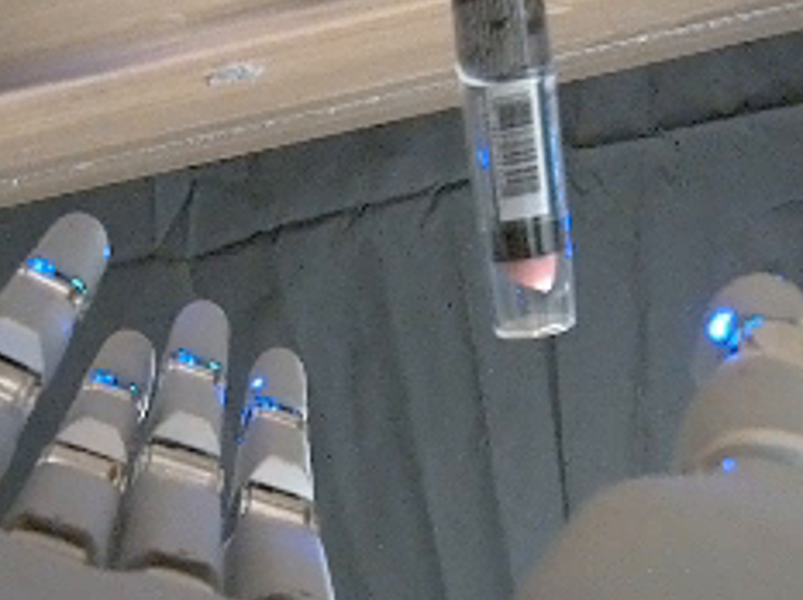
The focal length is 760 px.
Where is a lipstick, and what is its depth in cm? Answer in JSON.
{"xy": [511, 129], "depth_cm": 15.2}
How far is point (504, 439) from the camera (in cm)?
91.4
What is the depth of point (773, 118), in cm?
78.6
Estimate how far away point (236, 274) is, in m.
0.822
